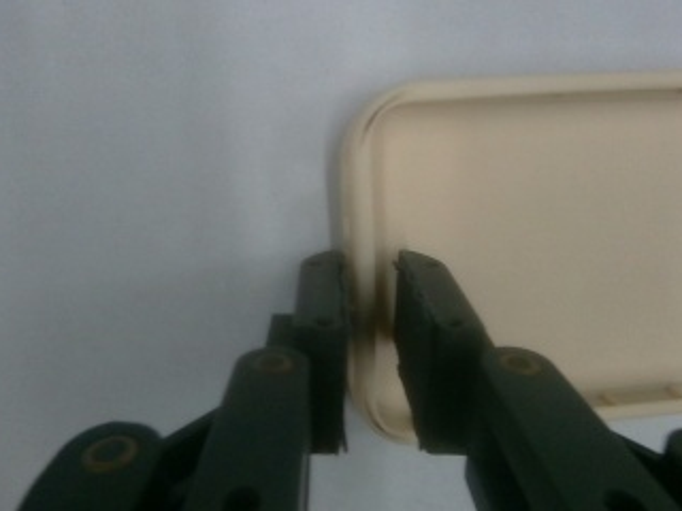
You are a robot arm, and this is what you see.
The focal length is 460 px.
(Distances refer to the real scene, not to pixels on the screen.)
| straight-line distance the point at (30, 350) to the point at (22, 292) | 13mm |
| the point at (30, 350) distance to camera | 99mm |
| the point at (158, 67) z-depth | 91mm |
